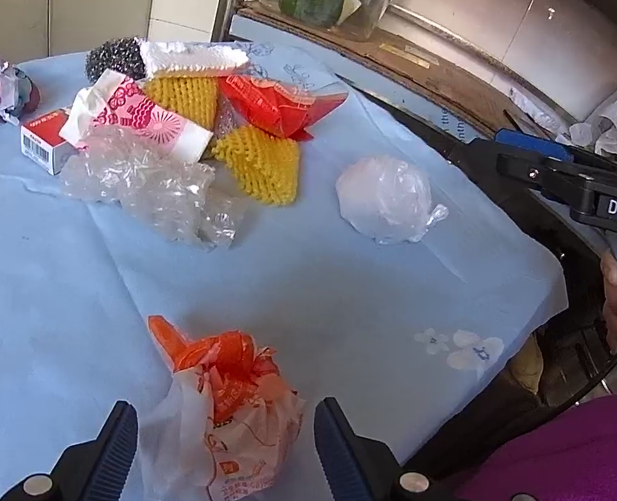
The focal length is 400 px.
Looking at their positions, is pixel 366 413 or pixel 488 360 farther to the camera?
pixel 488 360

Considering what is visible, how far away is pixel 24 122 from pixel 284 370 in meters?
0.27

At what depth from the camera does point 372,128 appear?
41.6 centimetres

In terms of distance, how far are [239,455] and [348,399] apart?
0.258ft

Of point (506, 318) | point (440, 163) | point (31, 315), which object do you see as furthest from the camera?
point (440, 163)

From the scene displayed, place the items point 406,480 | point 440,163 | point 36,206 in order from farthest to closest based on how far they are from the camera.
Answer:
1. point 440,163
2. point 36,206
3. point 406,480

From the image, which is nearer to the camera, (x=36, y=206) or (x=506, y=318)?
(x=36, y=206)

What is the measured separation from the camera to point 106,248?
19.0 centimetres

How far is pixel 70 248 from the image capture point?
18.2 centimetres

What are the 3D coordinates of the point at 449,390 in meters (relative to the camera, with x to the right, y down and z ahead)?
(0.077, 0.070, 0.191)

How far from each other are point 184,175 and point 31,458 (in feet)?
0.48

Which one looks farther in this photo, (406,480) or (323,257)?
(323,257)

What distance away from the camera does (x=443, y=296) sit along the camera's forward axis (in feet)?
0.84

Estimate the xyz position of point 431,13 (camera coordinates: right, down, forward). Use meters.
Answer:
(0.305, -0.545, 0.765)

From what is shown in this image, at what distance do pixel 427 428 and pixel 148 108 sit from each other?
0.24 metres

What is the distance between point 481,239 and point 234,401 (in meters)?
0.29

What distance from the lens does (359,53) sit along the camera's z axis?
52.0 centimetres

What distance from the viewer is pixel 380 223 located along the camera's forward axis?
0.25 m

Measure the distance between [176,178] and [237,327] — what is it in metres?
0.08

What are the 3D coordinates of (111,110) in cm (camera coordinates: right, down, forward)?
(-11.2, -8.8, 20.5)

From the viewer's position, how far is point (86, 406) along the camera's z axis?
0.428ft

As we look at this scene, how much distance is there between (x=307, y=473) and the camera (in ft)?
0.47

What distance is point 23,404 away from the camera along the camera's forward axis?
11.9 cm
